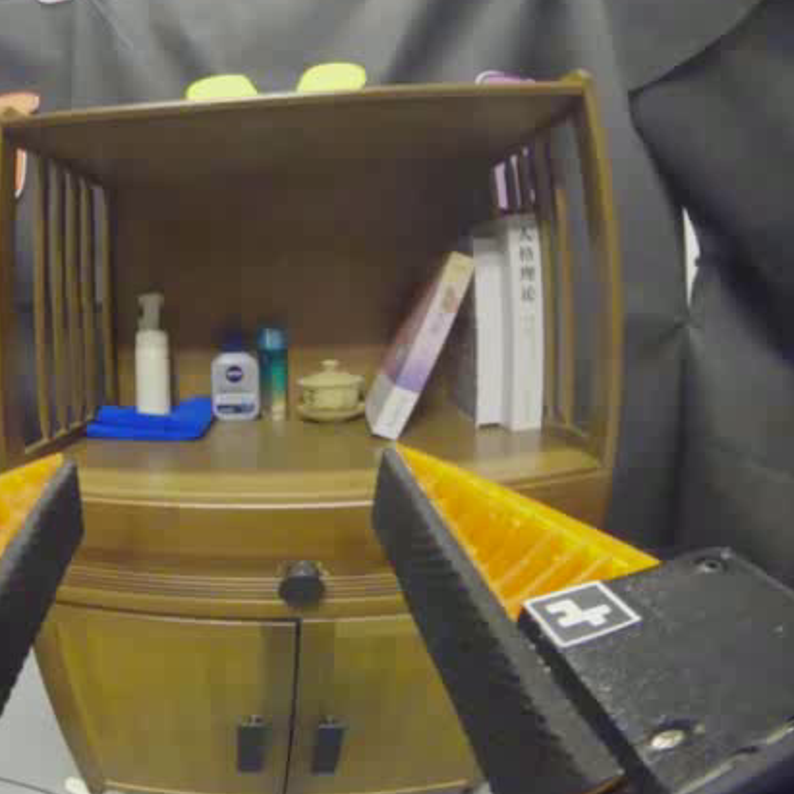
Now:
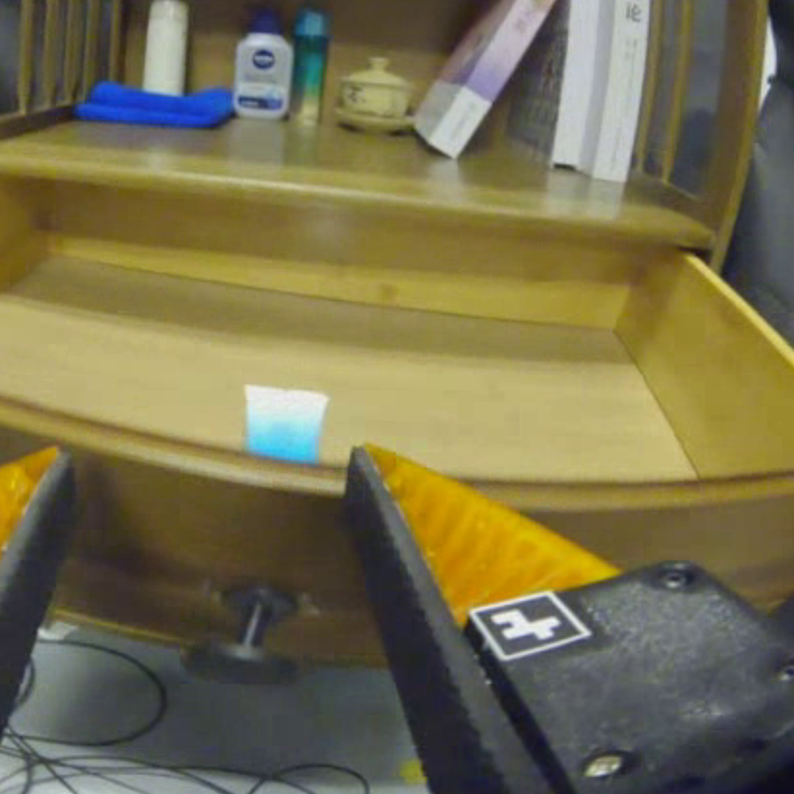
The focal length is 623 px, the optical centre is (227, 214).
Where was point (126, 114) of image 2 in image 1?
[126, 433]
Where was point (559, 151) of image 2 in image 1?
[482, 414]
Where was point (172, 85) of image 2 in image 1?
[162, 403]
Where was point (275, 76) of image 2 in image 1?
[245, 386]
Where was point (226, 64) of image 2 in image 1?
[204, 378]
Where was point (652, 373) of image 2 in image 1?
hidden
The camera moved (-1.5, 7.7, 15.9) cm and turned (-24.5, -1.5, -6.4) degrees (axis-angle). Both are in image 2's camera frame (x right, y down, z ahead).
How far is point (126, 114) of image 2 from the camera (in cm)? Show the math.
In image 1: (126, 433)
Lens distortion: too large to triangulate
Estimated depth ≈ 58.2 cm
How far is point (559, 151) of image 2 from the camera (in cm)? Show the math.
In image 1: (482, 414)
Lens distortion: too large to triangulate
Estimated depth ≈ 51.5 cm
